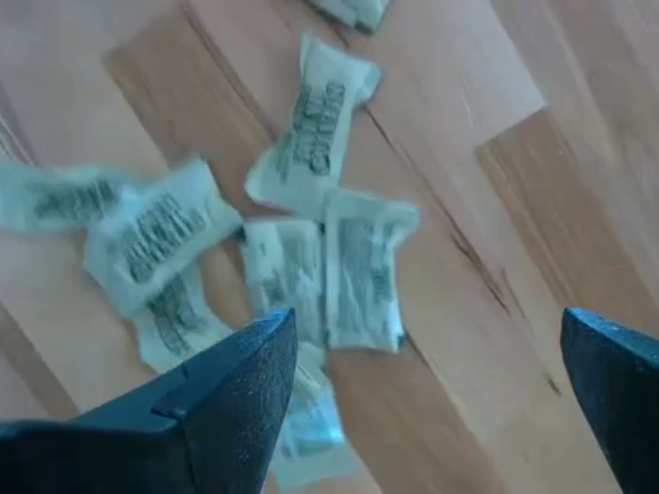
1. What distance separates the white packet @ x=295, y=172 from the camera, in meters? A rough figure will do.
About 0.16 meters
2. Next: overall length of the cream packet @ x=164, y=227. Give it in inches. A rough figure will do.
About 2 inches
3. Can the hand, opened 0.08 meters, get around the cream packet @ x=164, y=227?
Yes
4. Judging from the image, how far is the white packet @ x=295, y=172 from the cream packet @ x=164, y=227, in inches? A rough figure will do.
About 2 inches
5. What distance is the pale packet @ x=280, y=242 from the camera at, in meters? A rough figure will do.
About 0.17 meters
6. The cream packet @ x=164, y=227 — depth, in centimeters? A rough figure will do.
About 16 centimeters
